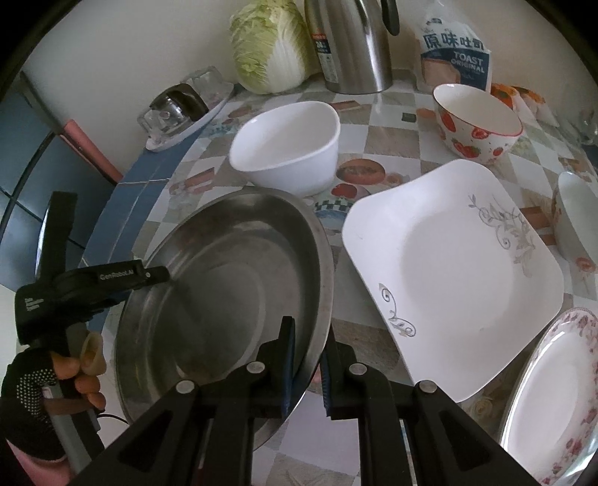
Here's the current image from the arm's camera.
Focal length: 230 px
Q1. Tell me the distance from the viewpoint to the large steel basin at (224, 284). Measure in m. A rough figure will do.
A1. about 0.18 meters

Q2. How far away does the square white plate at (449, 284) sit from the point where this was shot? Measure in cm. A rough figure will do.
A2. about 15 centimeters

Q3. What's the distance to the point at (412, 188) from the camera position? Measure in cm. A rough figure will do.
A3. about 17 centimeters

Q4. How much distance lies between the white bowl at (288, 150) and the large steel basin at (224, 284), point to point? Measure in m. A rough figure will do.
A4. about 0.18 meters

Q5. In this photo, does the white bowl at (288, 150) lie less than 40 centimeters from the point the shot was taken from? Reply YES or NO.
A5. YES

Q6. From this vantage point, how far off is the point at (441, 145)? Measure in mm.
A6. about 212 millimeters

